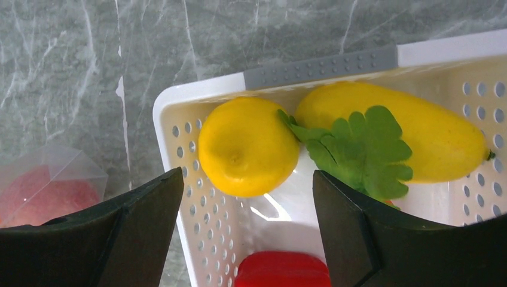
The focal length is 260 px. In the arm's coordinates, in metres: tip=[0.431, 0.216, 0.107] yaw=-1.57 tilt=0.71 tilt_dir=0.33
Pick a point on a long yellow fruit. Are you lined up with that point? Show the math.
Long yellow fruit: at (430, 134)
Where the gripper would land if lowered straight down: (258, 164)
Gap right in the picture ≈ 0.100 m
Gap up in the picture ≈ 0.023 m
Picture right, in the arm's axes = (cos(yaw), sin(yaw)) = (cos(-1.57), sin(-1.57)) = (0.001, -1.000)
Picture up, in the arm's axes = (-sin(yaw), cos(yaw)) = (1.000, 0.001)
Move = gap right * picture right + gap up * picture up = 0.100 * (0.001, -1.000) + 0.023 * (1.000, 0.001) = (0.023, -0.100) m
Target = tip + move = (0.431, 0.216) + (0.023, -0.100) = (0.454, 0.116) m
Distance to move = sqrt(0.023^2 + (-0.100)^2) = 0.103 m
Lined up (within 0.02 m)? 0.103 >= 0.02, so no
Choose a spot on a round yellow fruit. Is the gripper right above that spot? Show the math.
Round yellow fruit: at (248, 146)
Where the gripper would land if lowered straight down: (258, 164)
Gap right in the picture ≈ -0.006 m
Gap up in the picture ≈ 0.011 m
Picture right, in the arm's axes = (cos(yaw), sin(yaw)) = (cos(-1.57), sin(-1.57)) = (0.001, -1.000)
Picture up, in the arm's axes = (-sin(yaw), cos(yaw)) = (1.000, 0.001)
Move = gap right * picture right + gap up * picture up = -0.006 * (0.001, -1.000) + 0.011 * (1.000, 0.001) = (0.011, 0.006) m
Target = tip + move = (0.431, 0.216) + (0.011, 0.006) = (0.442, 0.222) m
Distance to move = sqrt(0.011^2 + 0.006^2) = 0.013 m
Lined up (within 0.02 m)? 0.013 < 0.02, so yes
